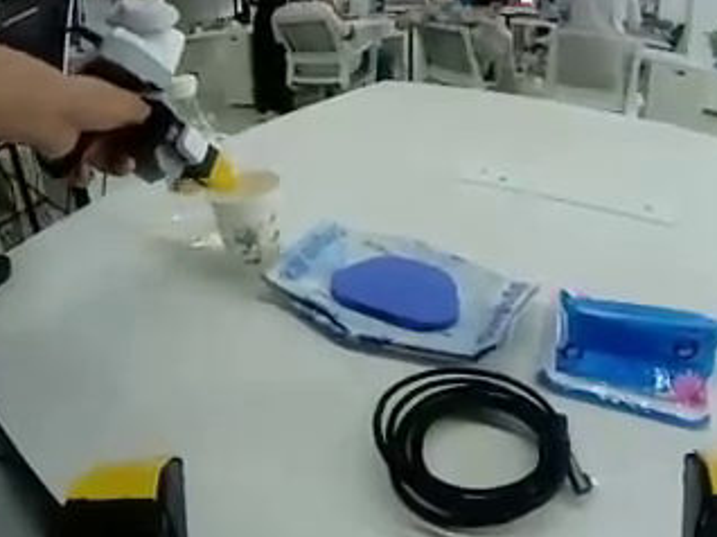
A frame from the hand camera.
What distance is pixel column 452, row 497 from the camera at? 22.3 cm
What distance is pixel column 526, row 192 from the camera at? 57.8 cm
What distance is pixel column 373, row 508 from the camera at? 23.7 cm
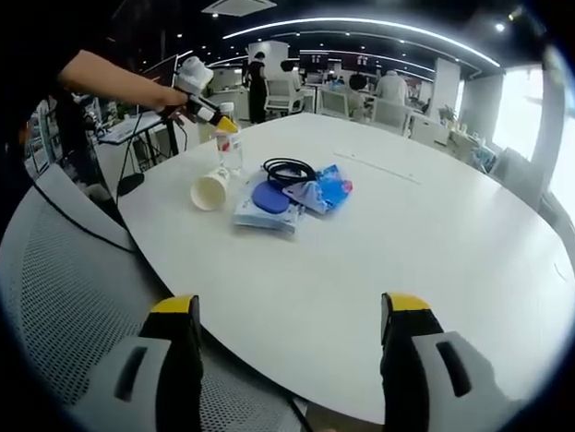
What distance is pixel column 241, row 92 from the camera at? 379.0 cm
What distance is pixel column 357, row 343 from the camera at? 17.4 cm
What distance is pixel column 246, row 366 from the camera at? 15.7 cm
